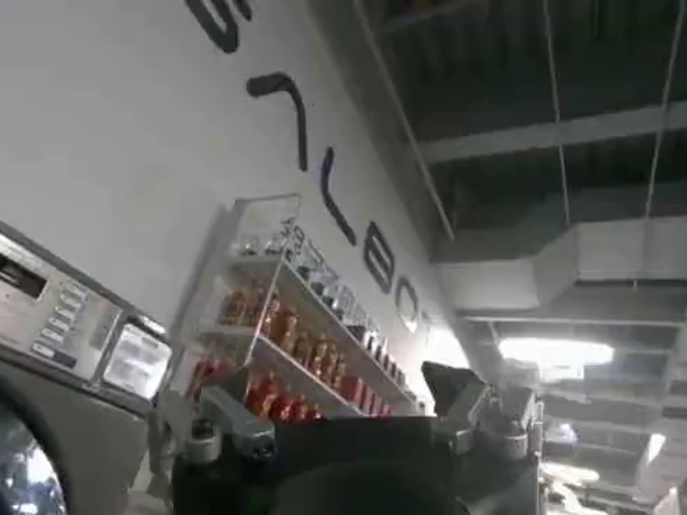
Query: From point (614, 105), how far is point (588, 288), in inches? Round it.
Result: 104 inches
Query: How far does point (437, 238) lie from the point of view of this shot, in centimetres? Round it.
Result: 522 centimetres
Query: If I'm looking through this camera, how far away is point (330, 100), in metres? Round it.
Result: 3.12 metres
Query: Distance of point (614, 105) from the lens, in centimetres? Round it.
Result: 359 centimetres
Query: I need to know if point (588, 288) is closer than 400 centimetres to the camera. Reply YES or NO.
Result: NO
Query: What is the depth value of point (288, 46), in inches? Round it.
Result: 105 inches
